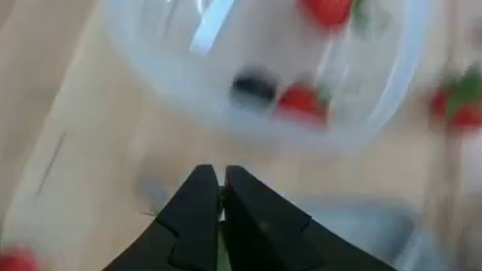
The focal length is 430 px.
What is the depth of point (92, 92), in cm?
23.5
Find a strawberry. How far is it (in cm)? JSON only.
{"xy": [463, 98], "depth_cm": 24.7}
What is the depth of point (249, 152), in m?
0.240
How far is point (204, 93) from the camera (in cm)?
24.2
